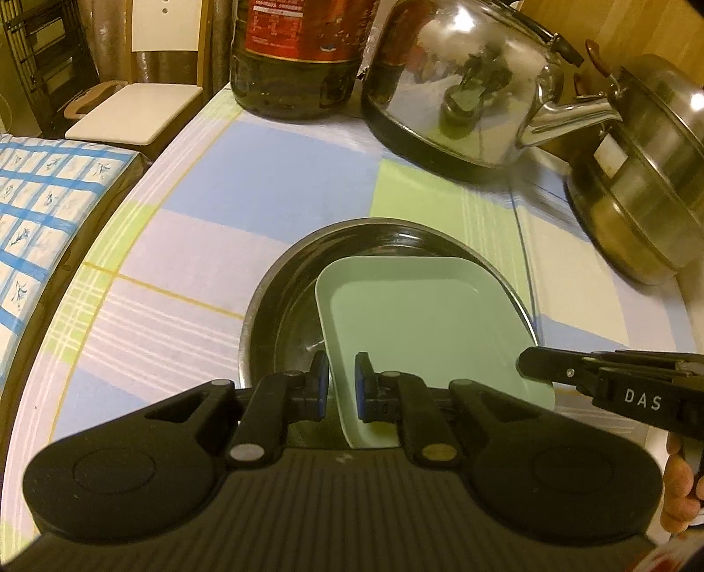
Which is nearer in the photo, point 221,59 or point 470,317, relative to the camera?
point 470,317

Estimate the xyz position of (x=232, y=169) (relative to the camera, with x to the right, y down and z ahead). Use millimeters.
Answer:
(-106, -104, 286)

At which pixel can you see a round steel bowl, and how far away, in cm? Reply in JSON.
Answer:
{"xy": [281, 290], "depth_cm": 19.9}

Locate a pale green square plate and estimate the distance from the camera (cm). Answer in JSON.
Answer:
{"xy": [422, 325], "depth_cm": 19.8}

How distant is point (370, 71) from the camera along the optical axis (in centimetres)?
32.6

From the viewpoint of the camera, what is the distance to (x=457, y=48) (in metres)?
0.248

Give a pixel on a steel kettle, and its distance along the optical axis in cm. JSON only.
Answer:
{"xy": [461, 87], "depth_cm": 27.6}

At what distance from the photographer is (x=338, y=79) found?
0.318 m

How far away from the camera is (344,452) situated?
0.199 feet

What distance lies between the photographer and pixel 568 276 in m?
0.311

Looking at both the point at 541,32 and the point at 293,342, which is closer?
the point at 293,342

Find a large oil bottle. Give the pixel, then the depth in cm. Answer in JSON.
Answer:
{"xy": [294, 57], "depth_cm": 27.4}

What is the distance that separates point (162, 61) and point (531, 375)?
1.758 m

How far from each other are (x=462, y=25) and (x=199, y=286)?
0.336 m

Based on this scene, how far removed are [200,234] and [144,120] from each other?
0.884m

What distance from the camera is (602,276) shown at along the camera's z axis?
329mm

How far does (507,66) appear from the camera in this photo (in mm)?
247

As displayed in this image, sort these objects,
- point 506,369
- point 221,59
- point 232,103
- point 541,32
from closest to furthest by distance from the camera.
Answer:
point 506,369, point 541,32, point 232,103, point 221,59

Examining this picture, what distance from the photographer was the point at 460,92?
0.280m

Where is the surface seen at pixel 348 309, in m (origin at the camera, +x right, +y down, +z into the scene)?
(0.002, 0.018, 0.195)

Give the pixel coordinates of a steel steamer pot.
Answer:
(642, 176)

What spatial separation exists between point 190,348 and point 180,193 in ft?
0.474
